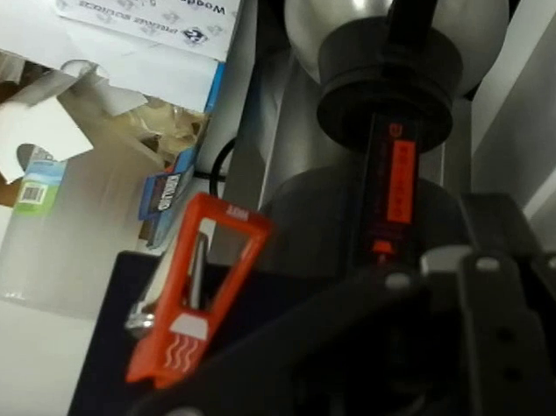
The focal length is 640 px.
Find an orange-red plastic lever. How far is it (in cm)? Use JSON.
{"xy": [170, 349], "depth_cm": 19.3}
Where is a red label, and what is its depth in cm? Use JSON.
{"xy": [400, 198], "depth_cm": 27.4}
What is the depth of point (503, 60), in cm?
63.7
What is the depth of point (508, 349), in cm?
9.4
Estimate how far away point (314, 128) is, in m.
0.479
